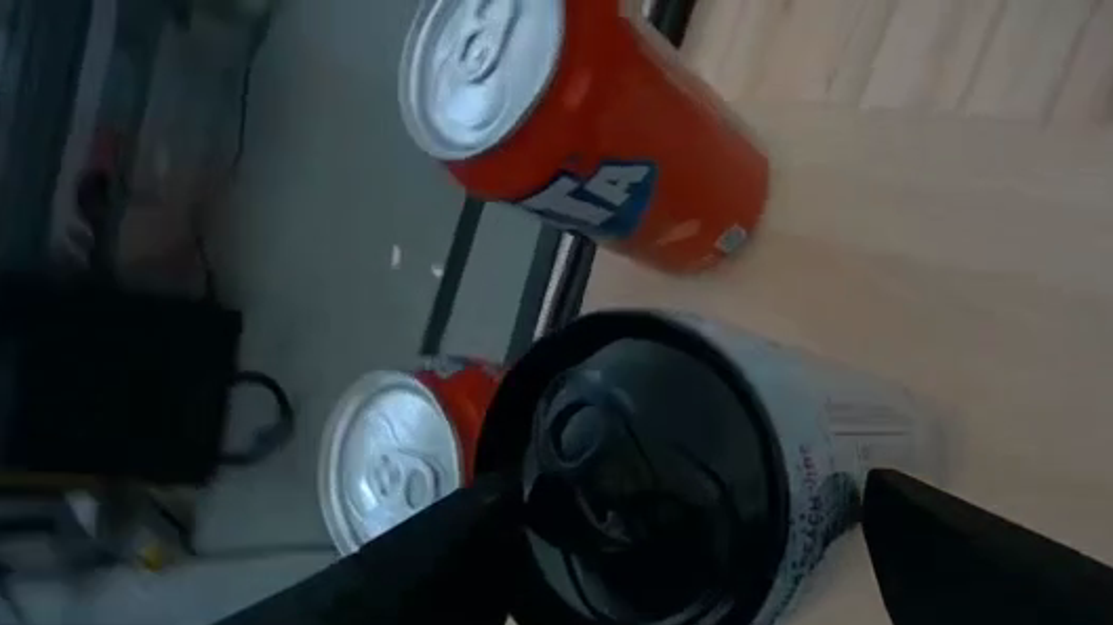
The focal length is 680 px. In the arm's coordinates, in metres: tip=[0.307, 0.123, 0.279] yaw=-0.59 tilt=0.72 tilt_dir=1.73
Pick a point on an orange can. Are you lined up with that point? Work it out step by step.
Orange can: at (575, 125)
Spot straight below the gripper: (700, 503)
Gap right in the picture ≈ -0.043 m
Gap up in the picture ≈ 0.089 m
Picture right, in the arm's axes = (cos(yaw), sin(yaw)) = (cos(-0.59), sin(-0.59)) = (0.831, -0.556)
Picture up, in the arm's axes = (-sin(yaw), cos(yaw)) = (0.556, 0.831)
Move = gap right * picture right + gap up * picture up = -0.043 * (0.831, -0.556) + 0.089 * (0.556, 0.831) = (0.014, 0.098) m
New position = tip + move = (0.307, 0.123) + (0.014, 0.098) = (0.321, 0.221) m
Distance to move = sqrt(0.014^2 + 0.098^2) = 0.099 m
Lined up (within 0.02 m)? 0.099 >= 0.02, so no
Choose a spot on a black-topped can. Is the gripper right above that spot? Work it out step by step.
Black-topped can: at (691, 440)
Spot straight below the gripper: (700, 503)
Gap right in the picture ≈ 0.007 m
Gap up in the picture ≈ 0.009 m
Picture right, in the arm's axes = (cos(yaw), sin(yaw)) = (cos(-0.59), sin(-0.59)) = (0.831, -0.556)
Picture up, in the arm's axes = (-sin(yaw), cos(yaw)) = (0.556, 0.831)
Move = gap right * picture right + gap up * picture up = 0.007 * (0.831, -0.556) + 0.009 * (0.556, 0.831) = (0.011, 0.004) m
New position = tip + move = (0.307, 0.123) + (0.011, 0.004) = (0.318, 0.127) m
Distance to move = sqrt(0.011^2 + 0.004^2) = 0.012 m
Lined up (within 0.02 m)? 0.012 < 0.02, so yes
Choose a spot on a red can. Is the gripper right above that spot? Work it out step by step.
Red can: at (407, 419)
Spot straight below the gripper: (700, 503)
Gap right in the picture ≈ -0.092 m
Gap up in the picture ≈ 0.020 m
Picture right, in the arm's axes = (cos(yaw), sin(yaw)) = (cos(-0.59), sin(-0.59)) = (0.831, -0.556)
Picture up, in the arm's axes = (-sin(yaw), cos(yaw)) = (0.556, 0.831)
Move = gap right * picture right + gap up * picture up = -0.092 * (0.831, -0.556) + 0.020 * (0.556, 0.831) = (-0.065, 0.068) m
New position = tip + move = (0.307, 0.123) + (-0.065, 0.068) = (0.242, 0.191) m
Distance to move = sqrt((-0.065)^2 + 0.068^2) = 0.094 m
Lined up (within 0.02 m)? 0.094 >= 0.02, so no
